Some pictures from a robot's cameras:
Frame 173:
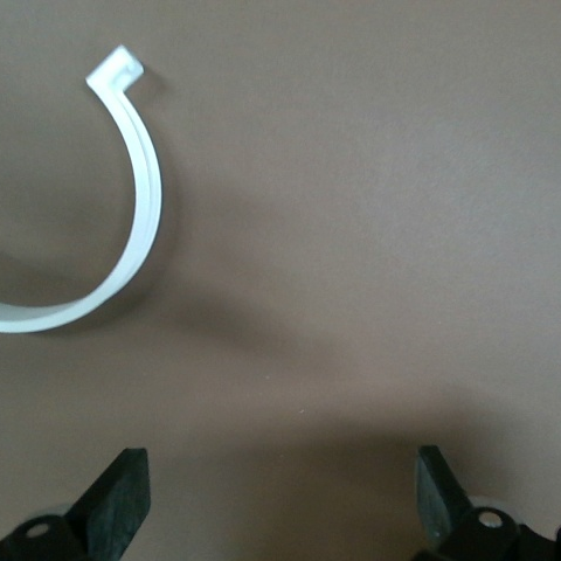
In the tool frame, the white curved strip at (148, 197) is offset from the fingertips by 0.078 meters left, 0.102 meters up and 0.085 meters forward.
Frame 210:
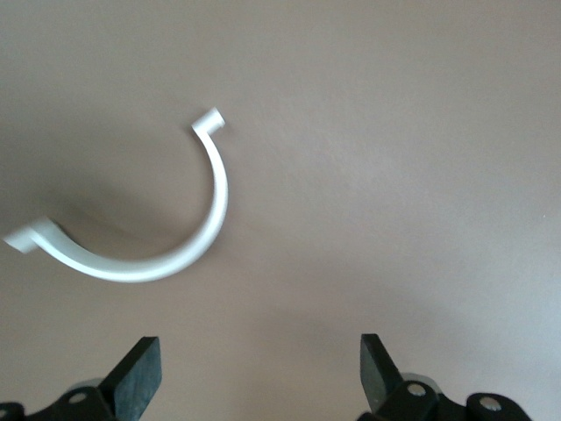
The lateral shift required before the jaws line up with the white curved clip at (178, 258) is 0.084 meters left.
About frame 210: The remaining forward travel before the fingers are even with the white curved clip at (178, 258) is 0.140 meters.
